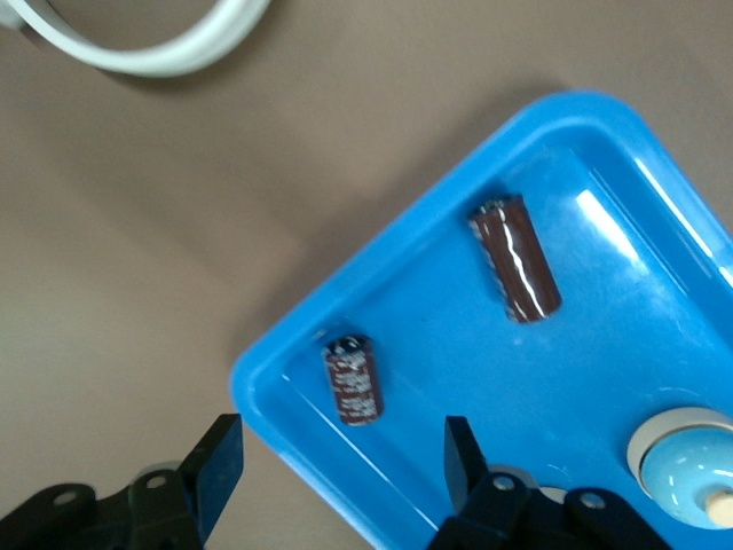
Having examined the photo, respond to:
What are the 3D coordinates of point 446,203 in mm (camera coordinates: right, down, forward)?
(36, -37, 212)

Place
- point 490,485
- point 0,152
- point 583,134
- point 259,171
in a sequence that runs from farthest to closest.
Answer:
1. point 0,152
2. point 259,171
3. point 583,134
4. point 490,485

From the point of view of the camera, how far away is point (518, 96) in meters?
0.22

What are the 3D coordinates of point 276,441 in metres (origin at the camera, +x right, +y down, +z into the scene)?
(-0.058, 0.100, 0.274)

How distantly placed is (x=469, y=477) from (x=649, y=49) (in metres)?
0.21

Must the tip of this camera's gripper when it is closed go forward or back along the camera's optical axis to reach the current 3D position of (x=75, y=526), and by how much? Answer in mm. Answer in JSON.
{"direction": "back", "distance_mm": 67}

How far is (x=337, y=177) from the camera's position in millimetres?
246

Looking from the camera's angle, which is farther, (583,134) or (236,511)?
(236,511)

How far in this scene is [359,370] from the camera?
250mm

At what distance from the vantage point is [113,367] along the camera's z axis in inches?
12.40

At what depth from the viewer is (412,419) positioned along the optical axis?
28.7 centimetres

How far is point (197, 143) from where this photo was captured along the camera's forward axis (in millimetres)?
252

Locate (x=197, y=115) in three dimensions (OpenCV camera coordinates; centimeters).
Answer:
(-9.6, -9.2, 24.7)

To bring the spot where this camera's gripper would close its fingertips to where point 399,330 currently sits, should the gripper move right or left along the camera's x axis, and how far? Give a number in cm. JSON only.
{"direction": "right", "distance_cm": 2.8}

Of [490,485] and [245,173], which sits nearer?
[490,485]

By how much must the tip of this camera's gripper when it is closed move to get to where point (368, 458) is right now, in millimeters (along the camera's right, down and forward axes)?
(9, 59, 135)

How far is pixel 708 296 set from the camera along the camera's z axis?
0.22m

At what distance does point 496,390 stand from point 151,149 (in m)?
0.25

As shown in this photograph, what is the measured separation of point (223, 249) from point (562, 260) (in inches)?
7.74

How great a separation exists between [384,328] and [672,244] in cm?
15.6

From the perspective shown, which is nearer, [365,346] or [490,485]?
[490,485]

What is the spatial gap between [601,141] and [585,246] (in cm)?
5.9

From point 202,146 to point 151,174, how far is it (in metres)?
0.04

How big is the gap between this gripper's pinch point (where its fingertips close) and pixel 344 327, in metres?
0.11

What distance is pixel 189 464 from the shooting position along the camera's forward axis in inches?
4.75

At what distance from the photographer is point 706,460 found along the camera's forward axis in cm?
23.0

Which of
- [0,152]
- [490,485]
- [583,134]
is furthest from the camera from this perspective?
[0,152]
